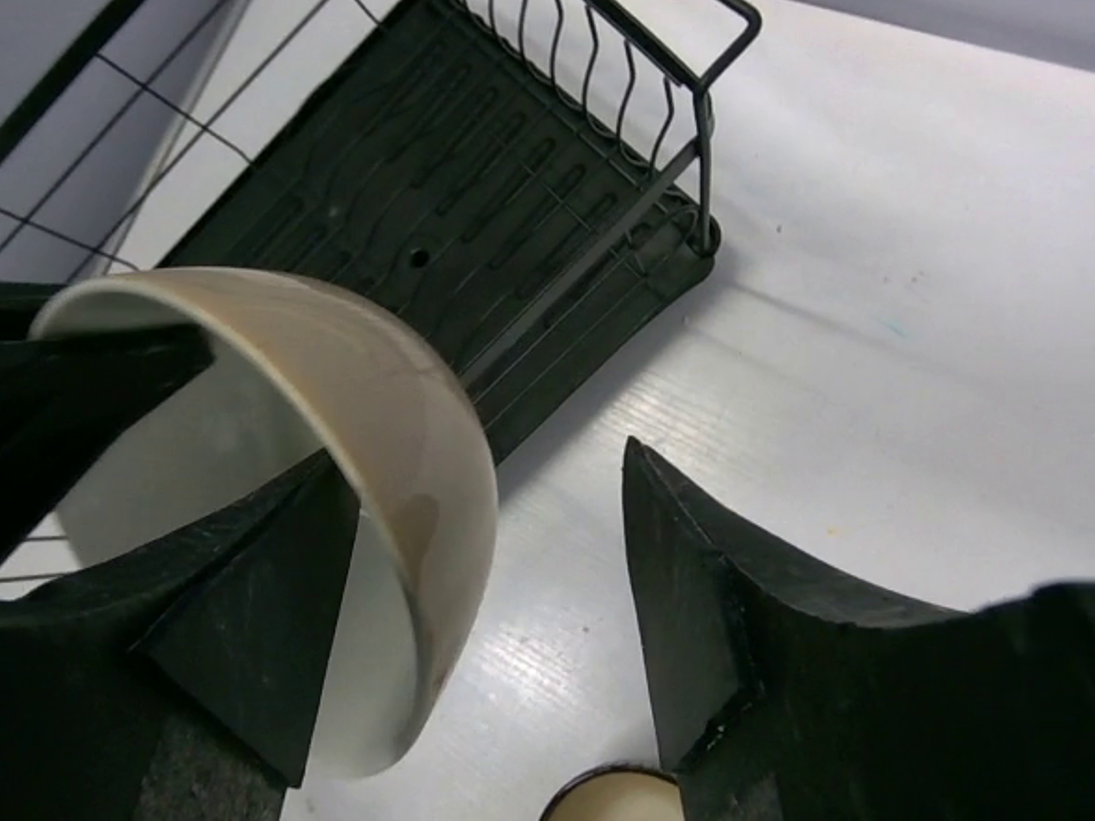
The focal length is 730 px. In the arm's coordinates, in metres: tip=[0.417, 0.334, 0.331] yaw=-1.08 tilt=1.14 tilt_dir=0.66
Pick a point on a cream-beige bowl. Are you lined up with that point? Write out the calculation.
Cream-beige bowl: at (315, 369)
Going straight down, the gripper lands at: (487, 460)
Gap right in the picture ~ -0.015 m
Gap up in the picture ~ 0.012 m
Picture right, in the arm's axes = (cos(yaw), sin(yaw)) = (cos(-1.08), sin(-1.08)) = (0.471, -0.882)
Picture up, in the arm's axes = (-sin(yaw), cos(yaw)) = (0.882, 0.471)
Move = gap right * picture right + gap up * picture up = -0.015 * (0.471, -0.882) + 0.012 * (0.882, 0.471) = (0.004, 0.019) m
Goal = tip + move = (0.417, 0.334) + (0.004, 0.019) = (0.421, 0.353) m
Distance to move = sqrt(0.004**2 + 0.019**2) = 0.019 m
Lined up (within 0.02 m)? 0.019 < 0.02, so yes
